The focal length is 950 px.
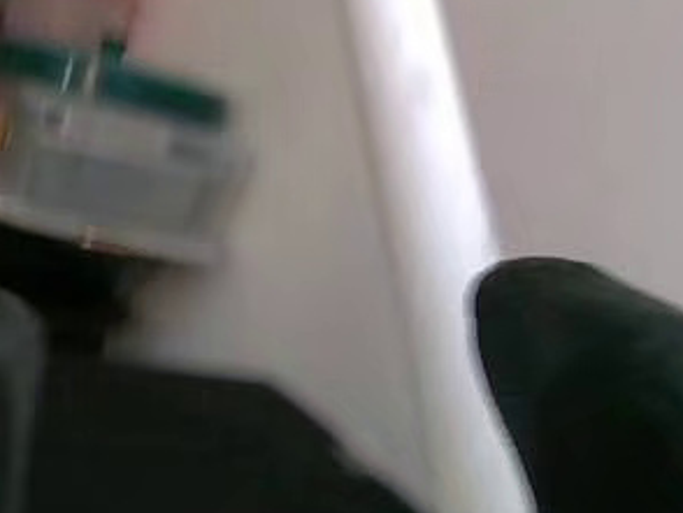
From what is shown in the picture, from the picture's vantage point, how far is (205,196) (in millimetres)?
1041

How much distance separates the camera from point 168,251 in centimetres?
102.2

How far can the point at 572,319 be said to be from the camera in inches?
3.46

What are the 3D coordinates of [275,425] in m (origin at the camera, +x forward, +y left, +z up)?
(0.902, 0.062, -0.159)

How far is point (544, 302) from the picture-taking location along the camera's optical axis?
9.4cm

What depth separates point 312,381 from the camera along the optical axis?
2.934ft

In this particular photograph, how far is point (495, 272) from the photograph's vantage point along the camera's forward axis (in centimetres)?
10.6

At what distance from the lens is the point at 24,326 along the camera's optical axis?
0.307ft

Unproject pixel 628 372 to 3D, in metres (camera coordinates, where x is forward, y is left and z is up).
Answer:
(0.079, -0.022, -0.009)

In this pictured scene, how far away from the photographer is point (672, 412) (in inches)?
2.92

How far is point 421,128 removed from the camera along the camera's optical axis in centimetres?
27.6
